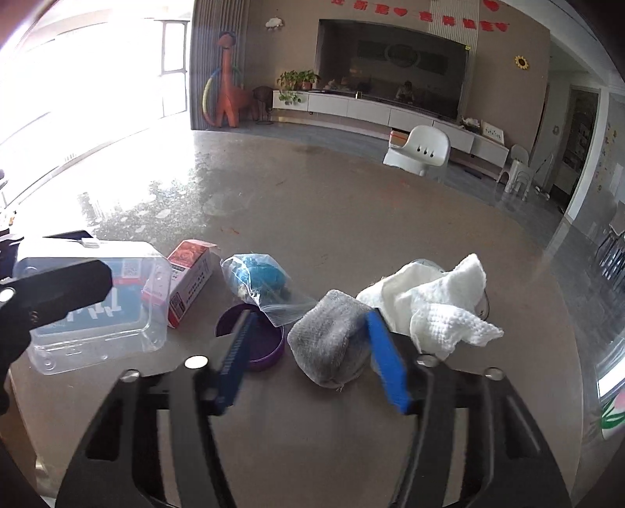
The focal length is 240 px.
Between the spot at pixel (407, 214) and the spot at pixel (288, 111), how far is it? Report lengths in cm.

286.9

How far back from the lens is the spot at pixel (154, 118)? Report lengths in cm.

298.7

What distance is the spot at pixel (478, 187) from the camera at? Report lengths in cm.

179.0

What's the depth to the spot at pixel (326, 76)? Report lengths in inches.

85.5

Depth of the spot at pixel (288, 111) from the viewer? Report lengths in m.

2.575

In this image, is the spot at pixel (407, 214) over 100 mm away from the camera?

Yes.

